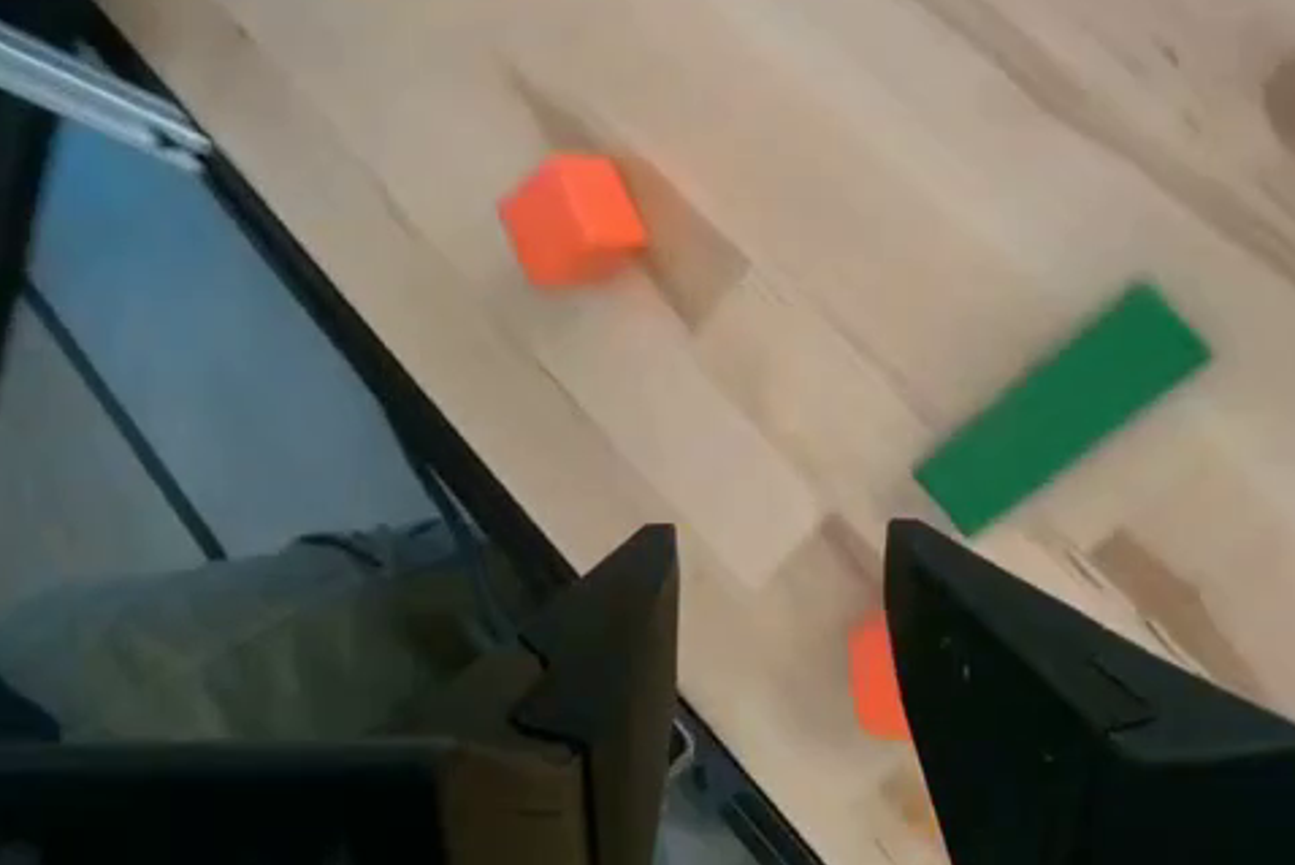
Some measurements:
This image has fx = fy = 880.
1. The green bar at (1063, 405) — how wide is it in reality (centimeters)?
I'd put it at 2.5 centimeters.
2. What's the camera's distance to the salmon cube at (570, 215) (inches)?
Estimated at 10.5 inches.
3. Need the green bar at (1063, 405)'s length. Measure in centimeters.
It comes to about 7.8 centimeters.
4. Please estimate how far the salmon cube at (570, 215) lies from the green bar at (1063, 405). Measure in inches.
About 5.9 inches apart.
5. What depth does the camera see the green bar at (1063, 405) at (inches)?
Its depth is about 8.9 inches.
